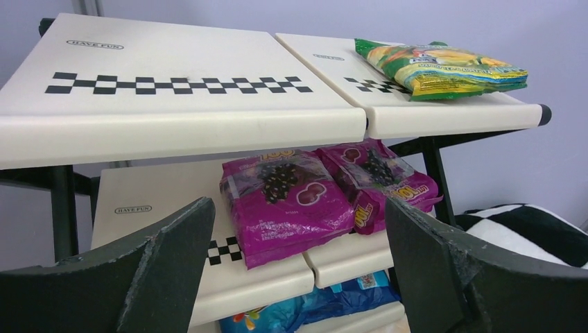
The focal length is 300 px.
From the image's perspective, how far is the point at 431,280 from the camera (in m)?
0.098

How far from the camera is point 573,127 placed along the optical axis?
65.2cm

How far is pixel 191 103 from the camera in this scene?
19.8 cm

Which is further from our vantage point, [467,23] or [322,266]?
[467,23]

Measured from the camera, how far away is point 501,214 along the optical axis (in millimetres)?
610

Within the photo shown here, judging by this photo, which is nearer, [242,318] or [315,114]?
[315,114]

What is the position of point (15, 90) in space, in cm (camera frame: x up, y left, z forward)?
(4.4, 16.6, 17.3)

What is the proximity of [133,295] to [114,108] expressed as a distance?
0.456 feet

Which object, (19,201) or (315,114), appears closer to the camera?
(315,114)

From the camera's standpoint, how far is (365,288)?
1.810 feet

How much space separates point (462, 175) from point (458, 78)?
0.518 meters

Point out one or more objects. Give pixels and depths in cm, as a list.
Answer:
- green-yellow bag [444,68]: 28.1 cm
- top tier [173,91]: 21.1 cm

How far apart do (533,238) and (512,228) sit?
0.111 ft

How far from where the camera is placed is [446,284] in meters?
0.088

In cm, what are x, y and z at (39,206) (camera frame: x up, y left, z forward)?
(-5.8, 37.6, 42.8)

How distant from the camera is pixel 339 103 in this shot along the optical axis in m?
0.241

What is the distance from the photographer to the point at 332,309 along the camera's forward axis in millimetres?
495

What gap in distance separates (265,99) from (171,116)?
7.3cm
